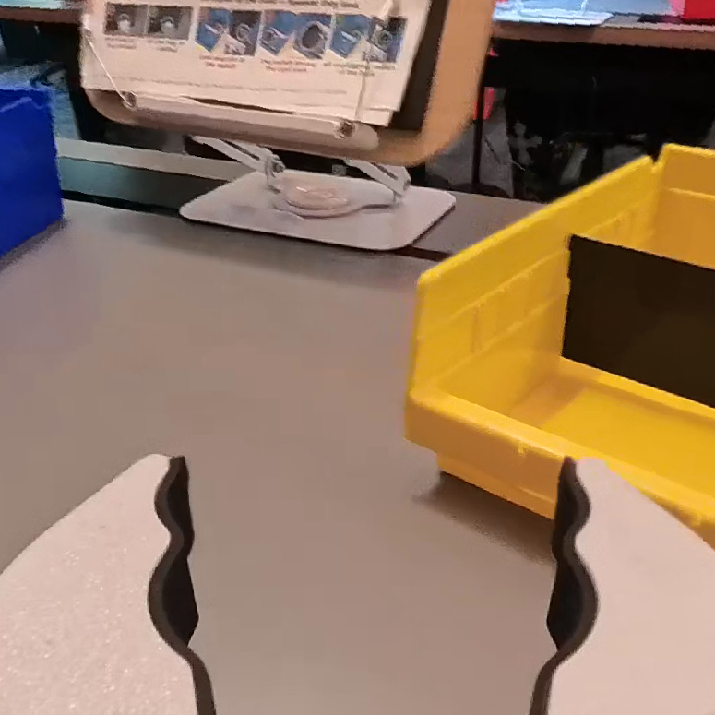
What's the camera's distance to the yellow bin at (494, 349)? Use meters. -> Approximately 0.397 m.
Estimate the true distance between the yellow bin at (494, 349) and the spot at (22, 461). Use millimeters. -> Roughly 256 mm in a straight line.
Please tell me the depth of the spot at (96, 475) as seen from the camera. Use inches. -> Close to 15.1 in.
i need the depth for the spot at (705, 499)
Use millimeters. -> Somewhere near 278 mm.
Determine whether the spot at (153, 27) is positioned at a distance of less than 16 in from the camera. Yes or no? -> No.
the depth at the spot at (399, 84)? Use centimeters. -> The depth is 55.7 cm.
